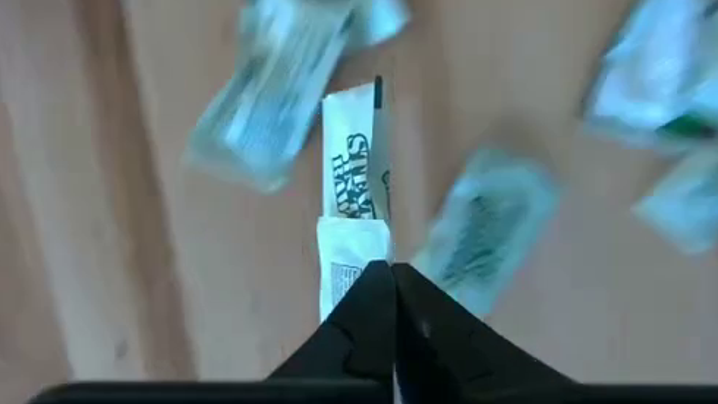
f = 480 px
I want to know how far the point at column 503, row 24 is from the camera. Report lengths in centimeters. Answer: 15.4
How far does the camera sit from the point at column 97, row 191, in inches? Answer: 6.1
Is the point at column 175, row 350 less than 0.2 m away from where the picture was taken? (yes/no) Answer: Yes.
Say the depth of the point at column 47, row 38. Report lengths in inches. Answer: 5.8
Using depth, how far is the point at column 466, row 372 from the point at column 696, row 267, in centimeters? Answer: 15.2
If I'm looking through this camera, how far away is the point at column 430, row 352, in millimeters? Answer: 71
